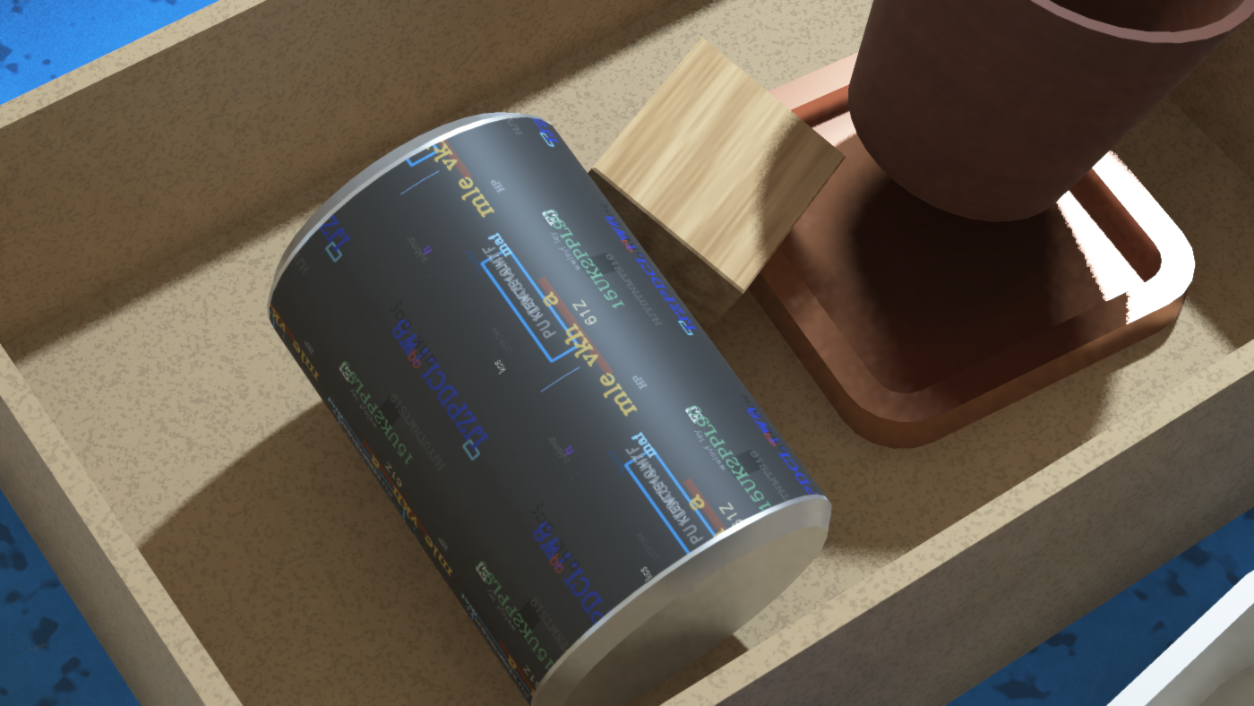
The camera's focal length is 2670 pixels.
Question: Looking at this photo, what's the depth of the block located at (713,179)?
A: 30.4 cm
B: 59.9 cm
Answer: B

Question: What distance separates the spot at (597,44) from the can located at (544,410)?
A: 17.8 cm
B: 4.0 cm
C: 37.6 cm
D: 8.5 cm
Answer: A

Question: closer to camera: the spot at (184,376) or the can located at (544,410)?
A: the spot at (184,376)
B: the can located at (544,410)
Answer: B

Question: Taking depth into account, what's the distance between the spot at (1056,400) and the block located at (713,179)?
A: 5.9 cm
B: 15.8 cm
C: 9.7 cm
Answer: C

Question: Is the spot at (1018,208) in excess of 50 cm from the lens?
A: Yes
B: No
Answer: A

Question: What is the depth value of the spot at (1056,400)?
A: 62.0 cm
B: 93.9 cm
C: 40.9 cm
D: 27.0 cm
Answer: A

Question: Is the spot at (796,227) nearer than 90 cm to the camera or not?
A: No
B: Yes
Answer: B

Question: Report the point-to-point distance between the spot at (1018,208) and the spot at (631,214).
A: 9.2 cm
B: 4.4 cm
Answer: A

